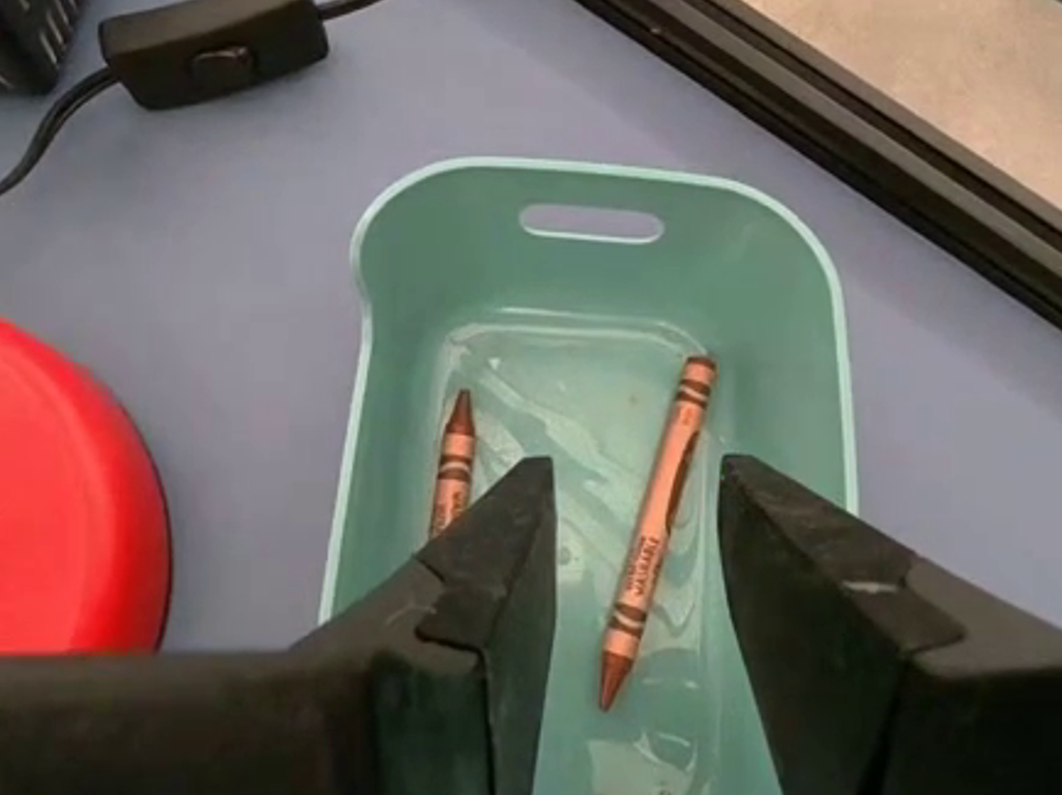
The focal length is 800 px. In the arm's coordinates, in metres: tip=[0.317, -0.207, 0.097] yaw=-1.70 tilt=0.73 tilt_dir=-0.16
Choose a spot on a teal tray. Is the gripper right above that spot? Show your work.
Teal tray: at (808, 326)
Spot straight below the gripper: (597, 587)
Offset right in the picture ≈ 0.044 m
Offset up in the picture ≈ 0.050 m
Picture right, in the arm's axes = (cos(yaw), sin(yaw)) = (cos(-1.70), sin(-1.70)) = (-0.129, -0.992)
Picture up, in the arm's axes = (-sin(yaw), cos(yaw)) = (0.992, -0.129)
Move = offset right × picture right + offset up × picture up = 0.044 × (-0.129, -0.992) + 0.050 × (0.992, -0.129) = (0.044, -0.050) m
Target = tip + move = (0.317, -0.207) + (0.044, -0.050) = (0.361, -0.257) m
Length of the move = √(0.044² + (-0.050)²) = 0.067 m
Lined up (within 0.02 m)? 0.067 ≥ 0.02, so no
